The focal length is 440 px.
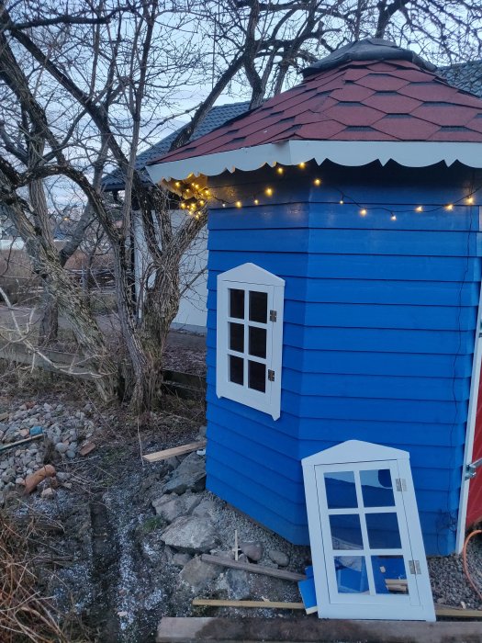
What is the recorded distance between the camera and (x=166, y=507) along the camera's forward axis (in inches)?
152

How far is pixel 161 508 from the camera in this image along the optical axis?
12.7 feet

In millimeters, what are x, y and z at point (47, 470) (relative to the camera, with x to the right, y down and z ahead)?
(-1980, 1525, 4543)

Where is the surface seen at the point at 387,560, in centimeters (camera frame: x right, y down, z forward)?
(101, 165, 306)

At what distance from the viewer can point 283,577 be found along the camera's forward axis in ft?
9.91

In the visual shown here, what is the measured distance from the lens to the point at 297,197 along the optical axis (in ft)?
9.34

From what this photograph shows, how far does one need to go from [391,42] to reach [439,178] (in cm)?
164

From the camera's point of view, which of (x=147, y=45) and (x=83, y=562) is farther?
(x=147, y=45)

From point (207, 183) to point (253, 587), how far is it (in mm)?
3051

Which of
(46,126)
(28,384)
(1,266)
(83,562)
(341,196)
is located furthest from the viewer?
(1,266)

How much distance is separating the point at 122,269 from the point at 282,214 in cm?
342

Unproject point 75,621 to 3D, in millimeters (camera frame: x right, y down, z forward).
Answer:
(-1046, 1897, 2812)

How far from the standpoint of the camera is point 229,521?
11.8ft

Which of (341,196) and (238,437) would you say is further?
(238,437)

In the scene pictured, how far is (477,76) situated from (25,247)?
701 centimetres

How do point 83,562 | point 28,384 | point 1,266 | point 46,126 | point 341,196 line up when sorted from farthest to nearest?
point 1,266
point 28,384
point 46,126
point 83,562
point 341,196

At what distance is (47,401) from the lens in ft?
21.4

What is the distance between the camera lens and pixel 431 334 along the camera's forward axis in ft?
9.48

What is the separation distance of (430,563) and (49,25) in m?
6.74

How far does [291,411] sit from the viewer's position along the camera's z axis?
3.04 meters

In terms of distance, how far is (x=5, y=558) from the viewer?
299 cm

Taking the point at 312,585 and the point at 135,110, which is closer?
the point at 312,585

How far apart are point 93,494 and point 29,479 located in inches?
26.0
